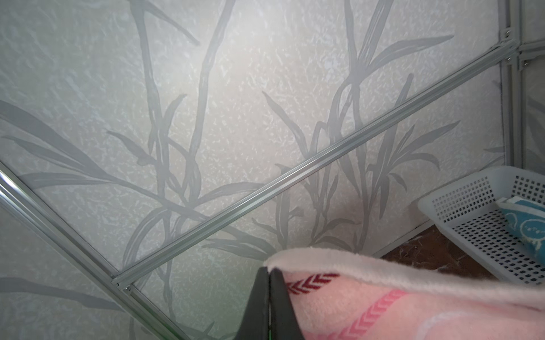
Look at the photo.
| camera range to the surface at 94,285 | 47.0 cm |
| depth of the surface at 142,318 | 52.8 cm |
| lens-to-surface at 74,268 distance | 44.9 cm |
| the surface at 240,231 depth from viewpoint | 54.8 cm |
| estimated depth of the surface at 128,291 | 50.5 cm |
